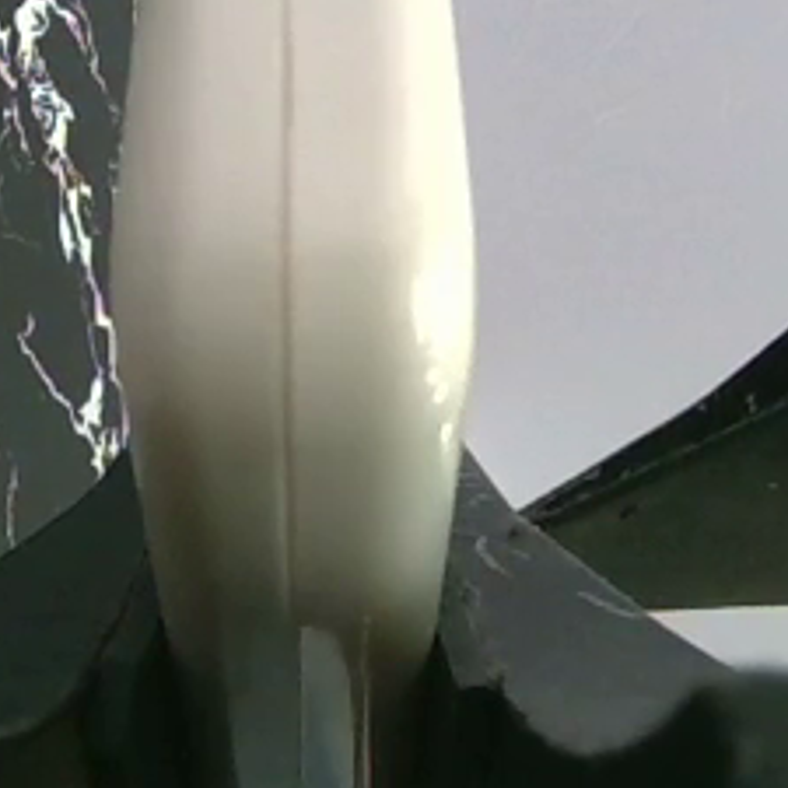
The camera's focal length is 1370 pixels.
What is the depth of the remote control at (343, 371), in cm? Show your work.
Actual size ≈ 1.6 cm
Edge pixels: (120, 371), (467, 371)
Size in the image = 467 - 120 = 347 px
Distance = focal length × actual size / size in the image = 1370 × 1.6 / 347 = 6.3 cm
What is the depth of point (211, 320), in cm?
6.1
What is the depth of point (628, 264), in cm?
72.6
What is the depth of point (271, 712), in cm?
8.1
